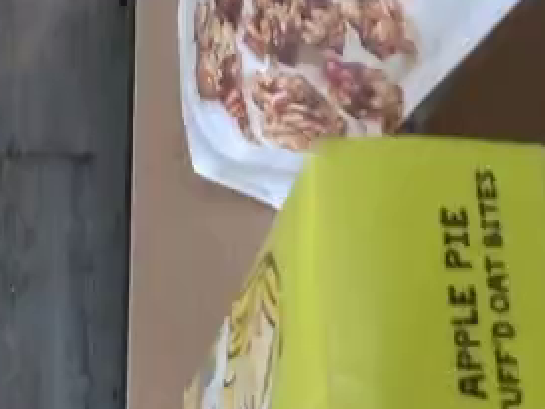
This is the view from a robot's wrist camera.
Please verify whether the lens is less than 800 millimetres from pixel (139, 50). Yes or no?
yes
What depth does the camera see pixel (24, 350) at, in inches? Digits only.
41.1
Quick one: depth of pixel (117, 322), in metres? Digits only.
1.065
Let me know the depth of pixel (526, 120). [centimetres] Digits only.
36.7
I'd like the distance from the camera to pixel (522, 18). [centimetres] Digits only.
38.2
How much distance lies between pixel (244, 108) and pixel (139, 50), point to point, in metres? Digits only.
0.070
